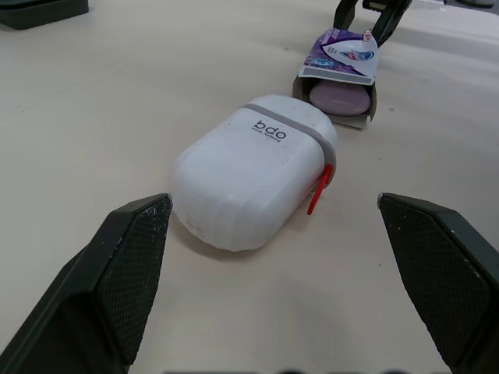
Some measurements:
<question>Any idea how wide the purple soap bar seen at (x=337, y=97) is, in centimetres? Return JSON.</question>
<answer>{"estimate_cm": 2.3}</answer>
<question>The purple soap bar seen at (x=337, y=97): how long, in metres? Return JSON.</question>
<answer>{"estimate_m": 0.044}</answer>
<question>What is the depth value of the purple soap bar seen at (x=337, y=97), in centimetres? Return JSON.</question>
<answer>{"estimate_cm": 22.3}</answer>
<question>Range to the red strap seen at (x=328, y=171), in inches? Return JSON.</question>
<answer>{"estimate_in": 6.2}</answer>
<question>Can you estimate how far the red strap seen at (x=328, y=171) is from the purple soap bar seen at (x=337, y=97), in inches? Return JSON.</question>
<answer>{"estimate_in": 3.5}</answer>
